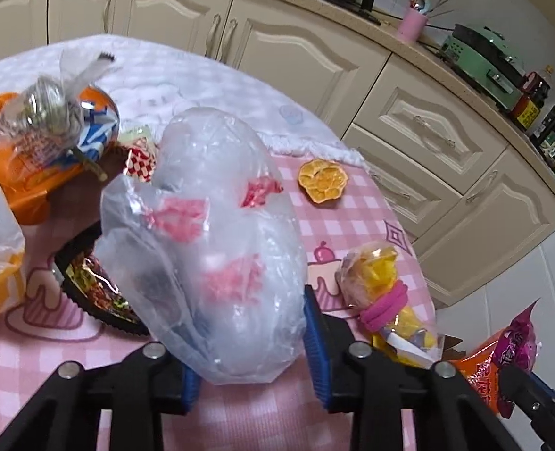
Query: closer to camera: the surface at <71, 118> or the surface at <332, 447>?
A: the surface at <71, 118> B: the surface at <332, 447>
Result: A
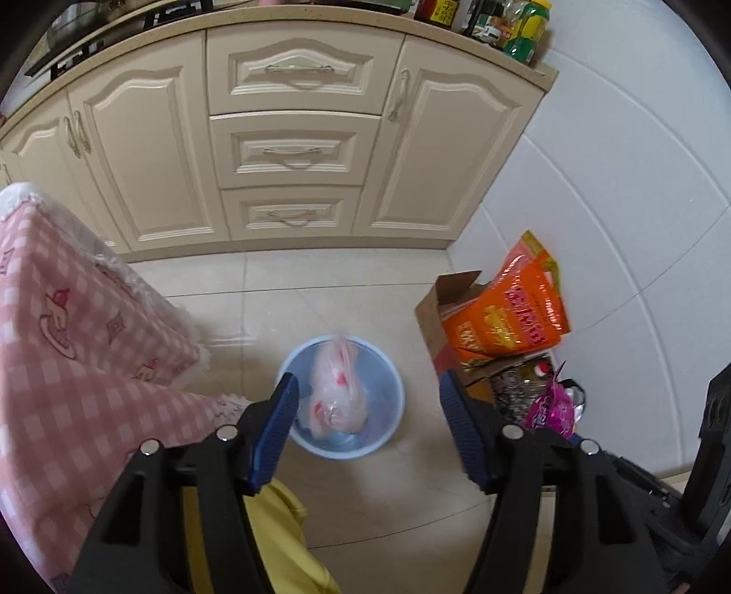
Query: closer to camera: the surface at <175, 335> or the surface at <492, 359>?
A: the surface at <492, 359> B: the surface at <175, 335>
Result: B
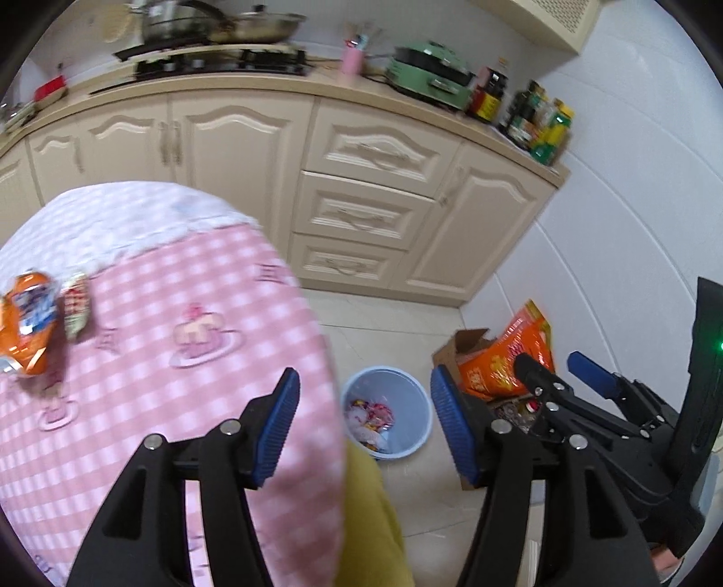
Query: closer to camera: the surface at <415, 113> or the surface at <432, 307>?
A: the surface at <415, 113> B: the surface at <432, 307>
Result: A
